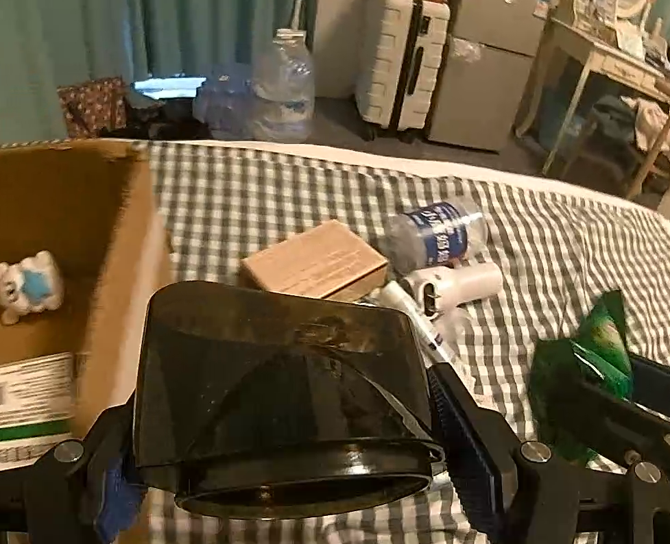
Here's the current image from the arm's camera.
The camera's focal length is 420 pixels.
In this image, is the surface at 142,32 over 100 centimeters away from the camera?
yes
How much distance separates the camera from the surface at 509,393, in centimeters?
33.7 centimeters
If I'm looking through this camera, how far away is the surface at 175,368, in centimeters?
7.8 centimeters
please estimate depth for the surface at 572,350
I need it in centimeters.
12.2 centimeters
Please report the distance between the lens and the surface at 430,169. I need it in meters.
0.509 meters
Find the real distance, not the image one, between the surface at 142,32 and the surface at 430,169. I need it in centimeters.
184.9 centimeters
